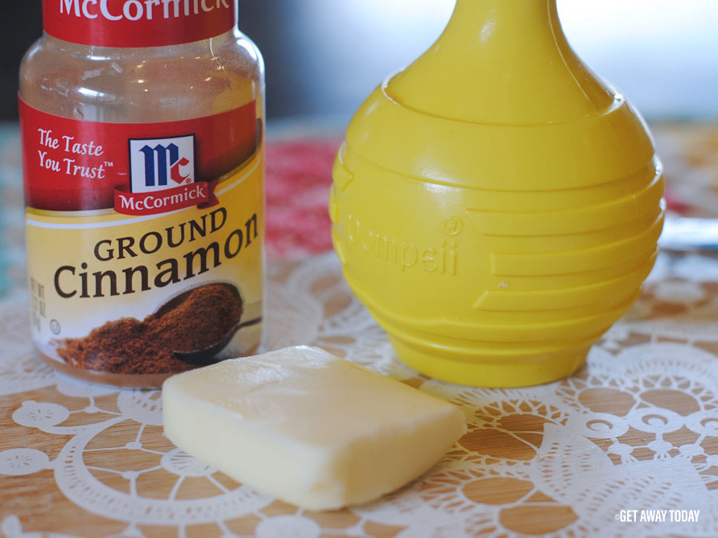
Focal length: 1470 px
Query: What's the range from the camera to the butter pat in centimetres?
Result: 24.1 centimeters
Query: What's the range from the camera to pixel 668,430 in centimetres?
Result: 26.9 centimeters
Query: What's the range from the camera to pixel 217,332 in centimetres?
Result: 28.1 centimeters
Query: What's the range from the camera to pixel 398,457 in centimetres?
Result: 24.5 centimeters
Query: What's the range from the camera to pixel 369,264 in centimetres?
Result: 27.3 centimeters
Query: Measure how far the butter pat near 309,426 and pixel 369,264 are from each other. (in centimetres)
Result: 4.3 centimeters
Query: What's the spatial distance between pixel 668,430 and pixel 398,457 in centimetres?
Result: 5.6 centimeters
